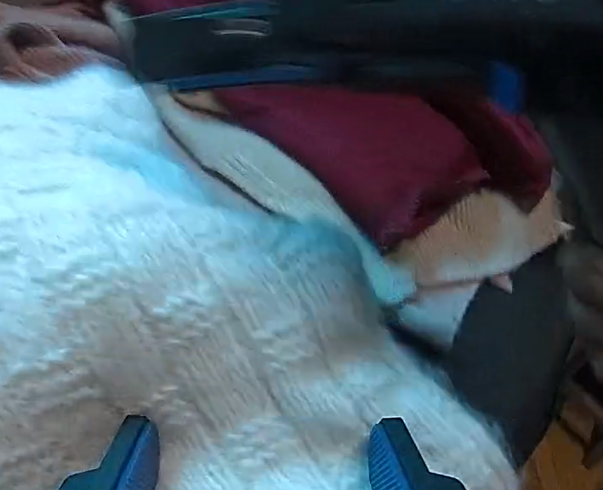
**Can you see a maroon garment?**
yes

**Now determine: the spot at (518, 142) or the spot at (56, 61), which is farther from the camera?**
the spot at (518, 142)

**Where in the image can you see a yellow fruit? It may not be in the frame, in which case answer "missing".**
missing

